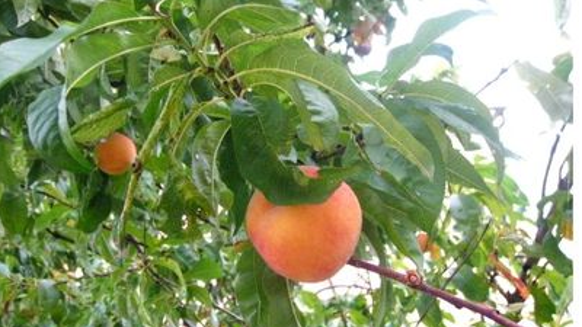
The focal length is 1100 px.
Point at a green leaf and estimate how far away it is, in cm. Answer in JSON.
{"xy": [338, 90], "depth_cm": 64.3}
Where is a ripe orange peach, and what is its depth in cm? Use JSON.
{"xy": [306, 233], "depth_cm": 65.8}
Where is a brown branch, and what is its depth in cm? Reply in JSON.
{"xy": [464, 304], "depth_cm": 74.3}
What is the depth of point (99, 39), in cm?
67.2
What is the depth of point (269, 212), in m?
0.672
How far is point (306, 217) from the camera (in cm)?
66.1
